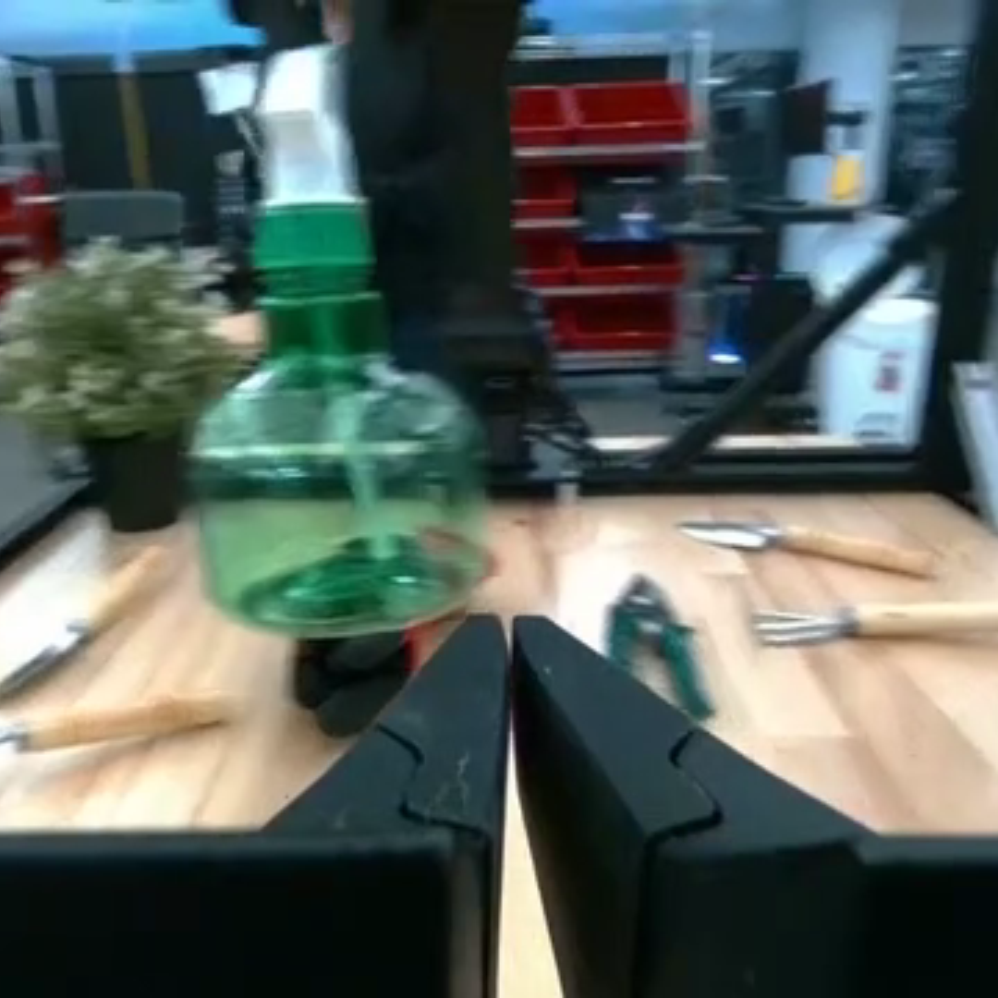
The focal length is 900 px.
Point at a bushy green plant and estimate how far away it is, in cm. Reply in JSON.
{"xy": [117, 364], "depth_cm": 63.1}
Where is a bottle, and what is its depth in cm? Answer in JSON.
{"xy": [339, 444], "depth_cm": 23.4}
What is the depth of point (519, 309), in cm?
69.8
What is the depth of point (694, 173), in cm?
417.1
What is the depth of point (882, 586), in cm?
57.5
